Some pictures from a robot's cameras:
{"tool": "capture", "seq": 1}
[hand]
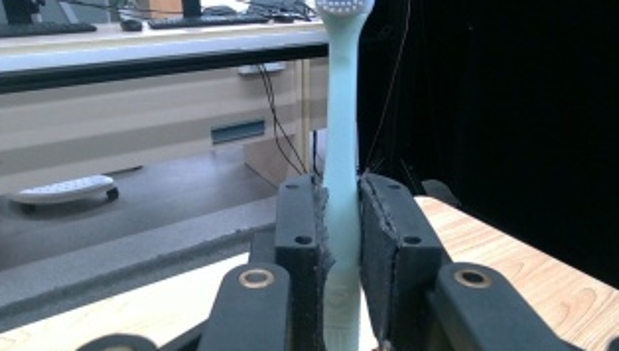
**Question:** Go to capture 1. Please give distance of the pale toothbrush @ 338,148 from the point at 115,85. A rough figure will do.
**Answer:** Straight-line distance, the pale toothbrush @ 338,148 to the point at 115,85: 135 cm.

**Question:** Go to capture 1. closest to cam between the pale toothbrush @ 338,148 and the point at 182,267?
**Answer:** For the pale toothbrush @ 338,148 versus the point at 182,267, closer to the camera is the pale toothbrush @ 338,148.

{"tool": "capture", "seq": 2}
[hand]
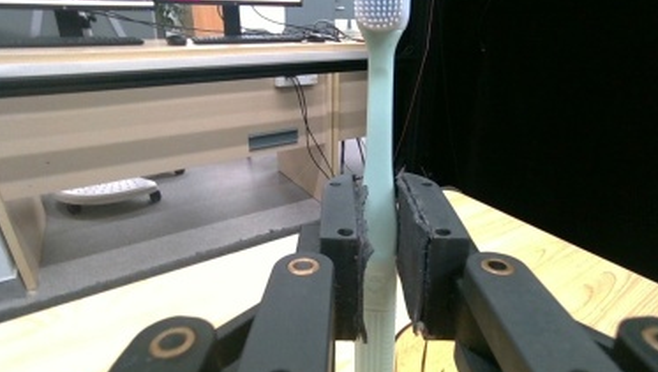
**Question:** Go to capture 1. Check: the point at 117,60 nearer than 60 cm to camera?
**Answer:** No

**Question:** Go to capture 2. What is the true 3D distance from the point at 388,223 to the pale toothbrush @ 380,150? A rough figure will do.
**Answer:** Measured point to point, the point at 388,223 and the pale toothbrush @ 380,150 are 2 cm apart.

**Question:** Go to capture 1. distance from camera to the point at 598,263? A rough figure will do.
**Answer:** Looking through the camera, the point at 598,263 is about 111 cm away.

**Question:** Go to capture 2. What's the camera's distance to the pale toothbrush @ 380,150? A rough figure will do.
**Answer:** From the lens, the pale toothbrush @ 380,150 is about 10 cm away.

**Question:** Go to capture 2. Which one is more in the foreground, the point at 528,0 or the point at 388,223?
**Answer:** Checking the point at 528,0 against the point at 388,223, the one with less depth is the point at 388,223.

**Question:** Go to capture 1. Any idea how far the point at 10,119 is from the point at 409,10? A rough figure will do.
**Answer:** The direct distance between the point at 10,119 and the point at 409,10 works out to 121 cm.

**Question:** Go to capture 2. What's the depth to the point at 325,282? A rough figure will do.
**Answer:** The estimated depth of the point at 325,282 from the camera is 7 cm.

